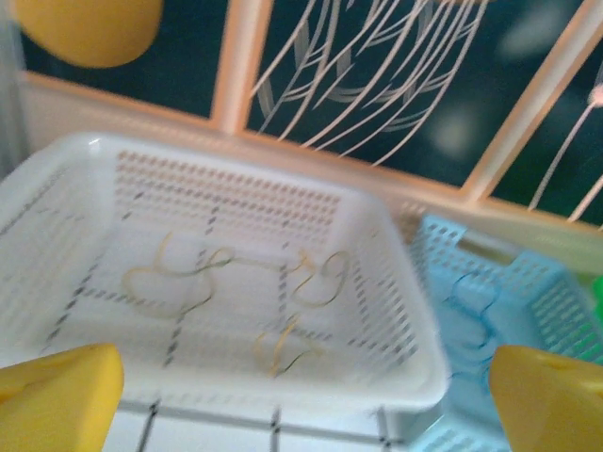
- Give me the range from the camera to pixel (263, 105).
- 44.8 centimeters
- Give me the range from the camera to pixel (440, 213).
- 53.8 centimeters
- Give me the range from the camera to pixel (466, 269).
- 52.0 centimeters
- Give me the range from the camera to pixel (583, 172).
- 49.9 centimeters
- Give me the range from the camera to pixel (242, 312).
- 38.3 centimeters
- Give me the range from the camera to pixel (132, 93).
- 44.0 centimeters
